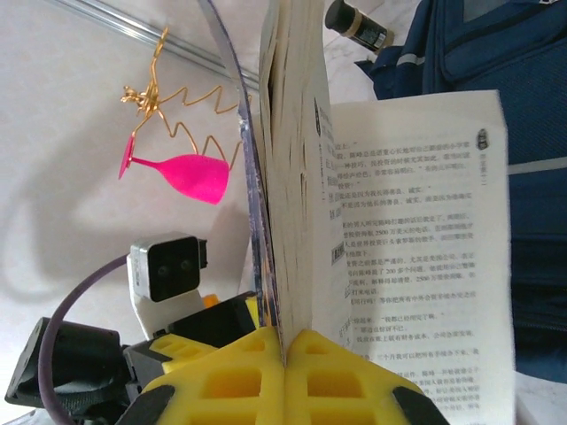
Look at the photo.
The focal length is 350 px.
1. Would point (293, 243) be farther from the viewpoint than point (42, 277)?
no
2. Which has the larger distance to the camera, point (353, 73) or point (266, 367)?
point (353, 73)
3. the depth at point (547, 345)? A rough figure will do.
214 millimeters
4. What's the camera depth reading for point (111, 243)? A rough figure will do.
741 millimeters
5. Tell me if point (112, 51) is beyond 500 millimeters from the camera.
yes
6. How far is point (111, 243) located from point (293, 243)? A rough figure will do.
752 millimeters
